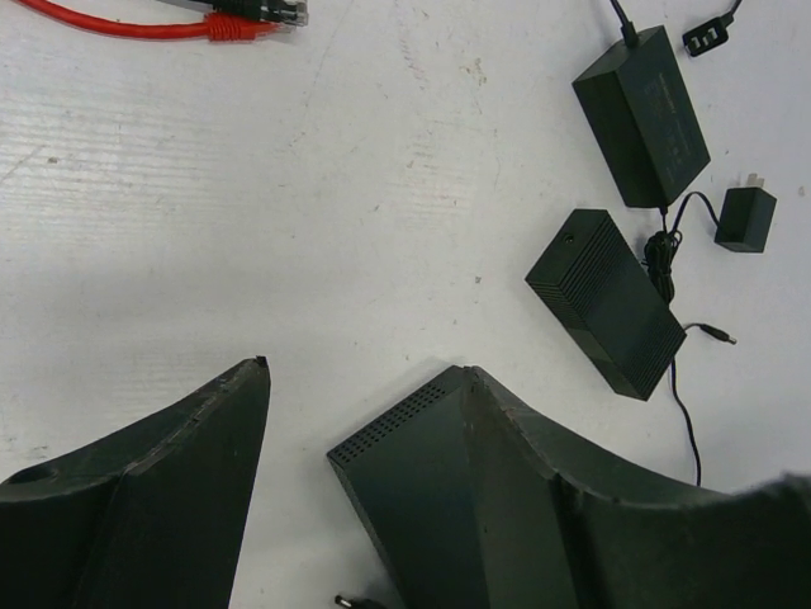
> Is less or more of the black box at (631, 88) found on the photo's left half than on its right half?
less
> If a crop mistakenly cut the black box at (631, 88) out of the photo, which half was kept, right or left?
left
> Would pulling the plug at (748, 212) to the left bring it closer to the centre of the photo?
yes
